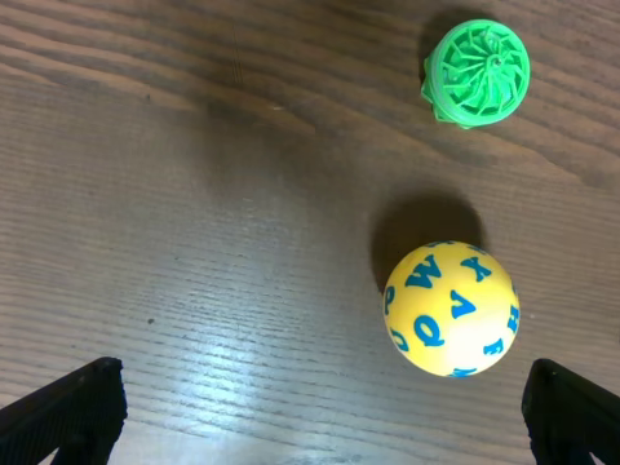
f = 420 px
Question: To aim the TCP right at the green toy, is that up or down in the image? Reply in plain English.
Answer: Go up to aim at the green toy.

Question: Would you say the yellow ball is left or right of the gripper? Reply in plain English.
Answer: The answer is right.

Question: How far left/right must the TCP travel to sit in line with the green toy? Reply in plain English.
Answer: 0.078 m right, roughly.

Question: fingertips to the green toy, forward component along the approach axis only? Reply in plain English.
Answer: About 0.150 m.

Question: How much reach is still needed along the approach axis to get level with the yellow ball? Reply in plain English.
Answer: Roughly 0.080 m.

